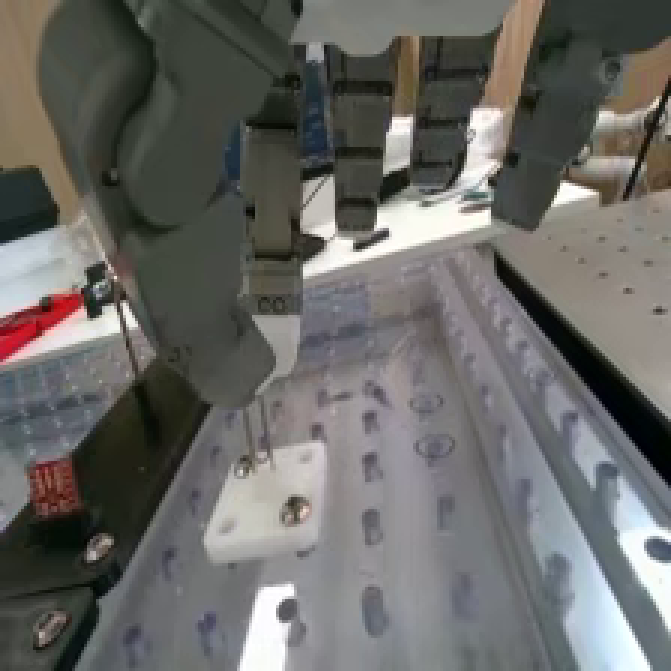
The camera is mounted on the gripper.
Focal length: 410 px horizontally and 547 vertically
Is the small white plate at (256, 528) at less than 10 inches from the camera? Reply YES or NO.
YES
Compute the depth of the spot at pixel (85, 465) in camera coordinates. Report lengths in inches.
approx. 7.8 inches
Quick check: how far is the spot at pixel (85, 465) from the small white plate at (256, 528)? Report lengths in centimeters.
approx. 11.4 centimeters
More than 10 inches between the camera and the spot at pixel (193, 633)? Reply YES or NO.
NO
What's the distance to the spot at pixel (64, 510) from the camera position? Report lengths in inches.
approx. 6.3 inches
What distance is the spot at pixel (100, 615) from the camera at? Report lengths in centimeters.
approx. 13.4 centimeters
